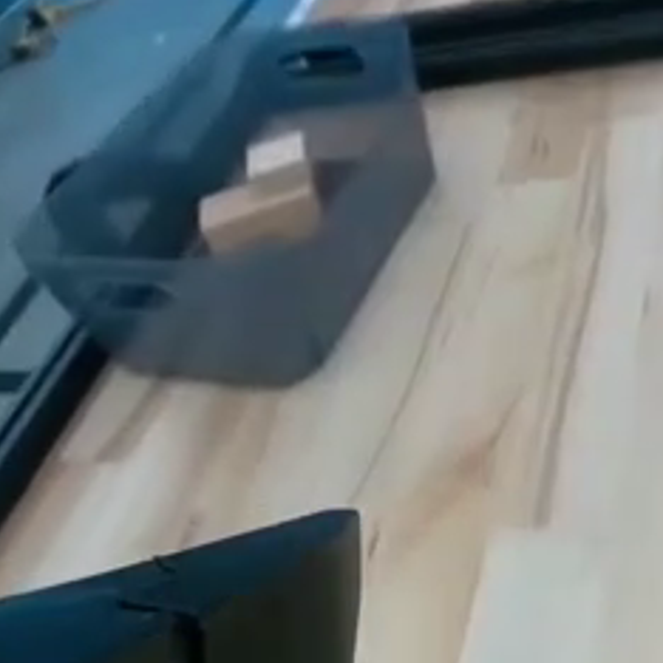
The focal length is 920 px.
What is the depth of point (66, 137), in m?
2.837
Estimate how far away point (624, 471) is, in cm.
34.2
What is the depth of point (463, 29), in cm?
59.4
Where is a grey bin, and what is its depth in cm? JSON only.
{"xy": [239, 318], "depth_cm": 39.7}
